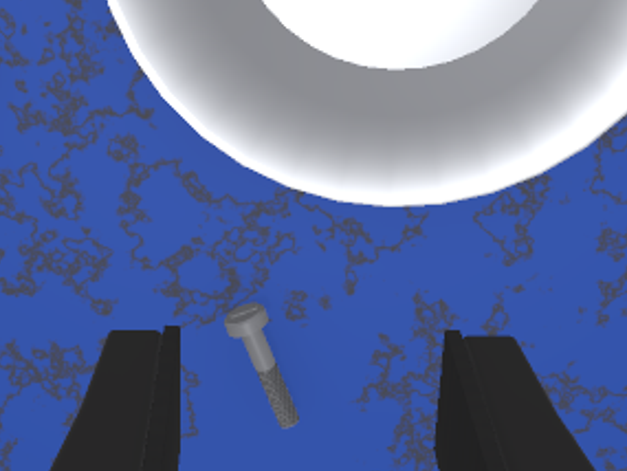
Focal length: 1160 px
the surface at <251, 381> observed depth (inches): 16.8
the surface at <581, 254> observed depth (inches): 16.2
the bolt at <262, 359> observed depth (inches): 16.2
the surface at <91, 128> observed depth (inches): 15.3
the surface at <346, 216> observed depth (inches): 15.9
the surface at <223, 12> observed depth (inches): 14.4
